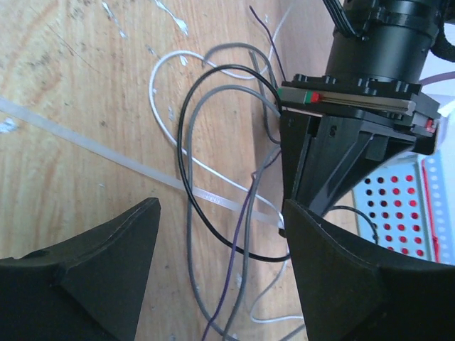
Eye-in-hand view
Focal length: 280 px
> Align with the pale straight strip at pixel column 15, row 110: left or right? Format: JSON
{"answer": "left"}
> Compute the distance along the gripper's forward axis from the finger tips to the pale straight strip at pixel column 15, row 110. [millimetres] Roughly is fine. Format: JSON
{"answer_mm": 11}
